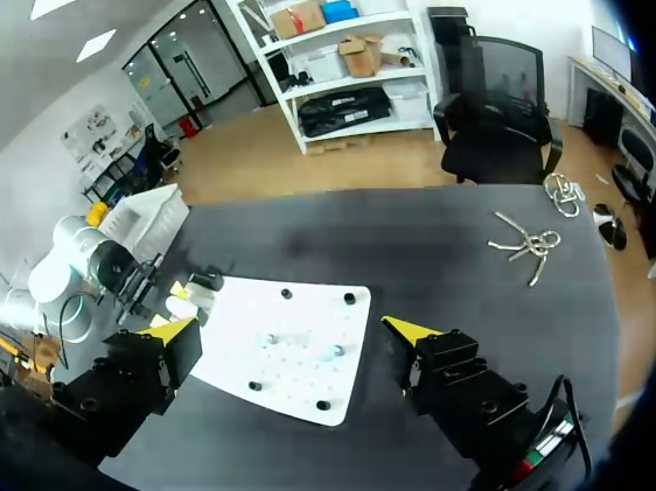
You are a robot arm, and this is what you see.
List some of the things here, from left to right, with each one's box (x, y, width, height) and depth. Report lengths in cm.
- white plastic basket: [99, 184, 90, 78], 64.8 cm
- black mesh office chair: [117, 124, 64, 72], 258.5 cm
- white perforated board: [191, 278, 180, 148], 25.3 cm
- white metal shelf: [282, 66, 144, 34], 129.8 cm
- white metal shelf: [303, 115, 130, 28], 163.3 cm
- white storage bin: [306, 45, 41, 38], 138.6 cm
- cardboard box: [339, 35, 43, 43], 120.4 cm
- white storage bin: [383, 79, 47, 42], 143.6 cm

